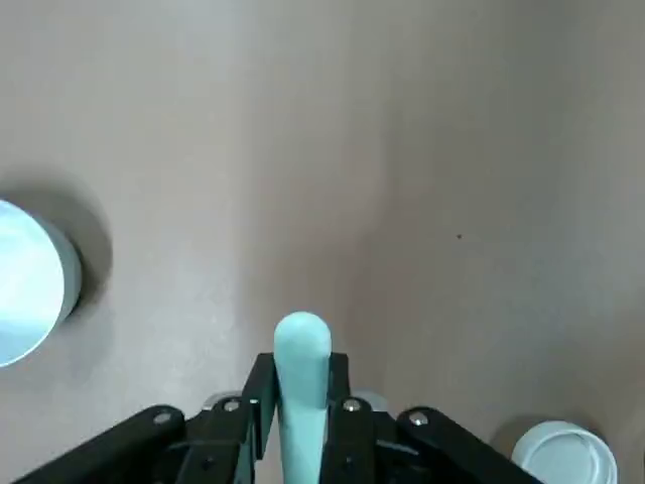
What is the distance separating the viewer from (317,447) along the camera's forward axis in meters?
0.150

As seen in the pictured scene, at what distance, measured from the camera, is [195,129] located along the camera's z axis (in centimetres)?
30.4

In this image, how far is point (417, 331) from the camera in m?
0.324

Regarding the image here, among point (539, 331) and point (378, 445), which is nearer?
point (378, 445)

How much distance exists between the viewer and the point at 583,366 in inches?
13.18

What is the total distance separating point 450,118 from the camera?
31.6cm

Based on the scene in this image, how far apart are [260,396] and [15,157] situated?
30.4cm

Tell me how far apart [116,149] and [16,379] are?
0.199 metres

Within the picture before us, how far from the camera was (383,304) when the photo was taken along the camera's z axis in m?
0.321

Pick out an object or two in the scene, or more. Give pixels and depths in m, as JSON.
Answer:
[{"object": "spoon", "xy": [300, 387], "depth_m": 0.146}]

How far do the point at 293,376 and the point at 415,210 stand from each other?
8.19 inches

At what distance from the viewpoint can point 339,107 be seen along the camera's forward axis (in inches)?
12.21

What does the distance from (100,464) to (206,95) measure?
0.911 feet

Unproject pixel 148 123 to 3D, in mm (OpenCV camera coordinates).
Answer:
(-136, -96, 302)

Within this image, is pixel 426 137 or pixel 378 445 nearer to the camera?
pixel 378 445

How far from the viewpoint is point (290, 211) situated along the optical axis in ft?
1.025

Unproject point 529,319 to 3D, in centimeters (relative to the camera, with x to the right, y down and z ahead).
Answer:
(17.4, 6.1, 32.9)

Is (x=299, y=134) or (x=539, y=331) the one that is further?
(x=539, y=331)
